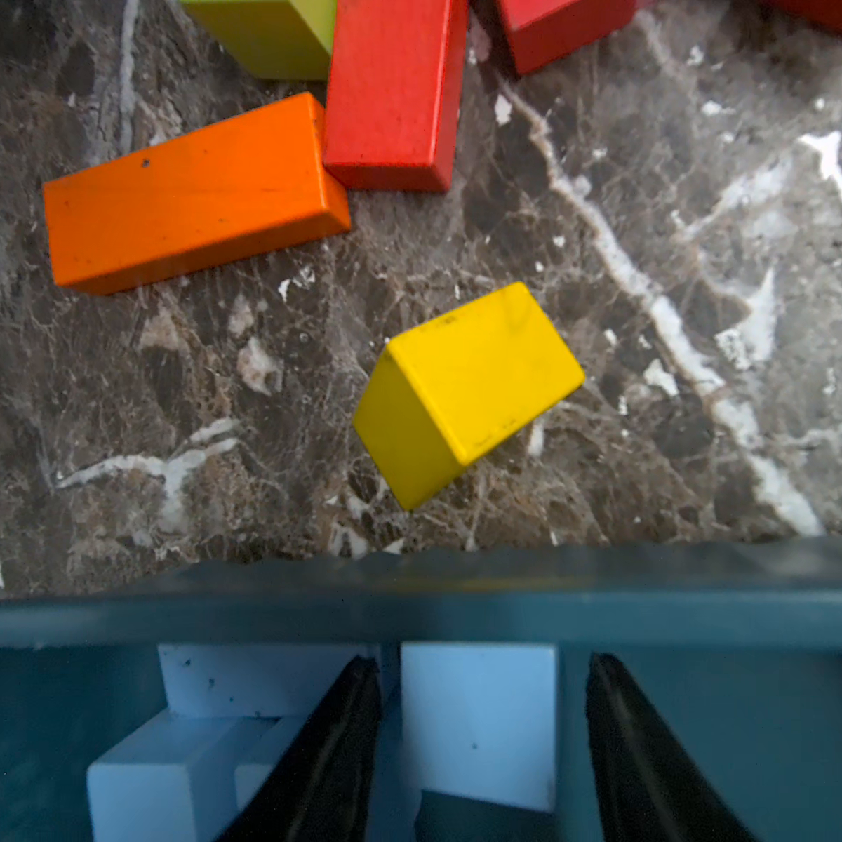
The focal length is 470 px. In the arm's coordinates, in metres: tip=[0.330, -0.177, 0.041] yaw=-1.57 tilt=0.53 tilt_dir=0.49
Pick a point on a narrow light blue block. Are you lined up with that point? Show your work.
Narrow light blue block: pixel (466, 726)
Where the gripper would land: (475, 675)
Error right in the picture ≈ 0.001 m
Error up in the picture ≈ -0.004 m
Picture right, in the arm's axes = (cos(yaw), sin(yaw)) = (cos(-1.57), sin(-1.57)) = (0.001, -1.000)
Picture up, in the arm's axes = (-sin(yaw), cos(yaw)) = (1.000, 0.001)
Move = error right × picture right + error up × picture up = 0.001 × (0.001, -1.000) + (-0.004) × (1.000, 0.001) = (-0.004, -0.001) m
Target = tip + move = (0.330, -0.177) + (-0.004, -0.001) = (0.326, -0.178) m
Length of the move = √((-0.004)² + (-0.001)²) = 0.004 m
Lined up (within 0.02 m)? 0.004 < 0.02, so yes
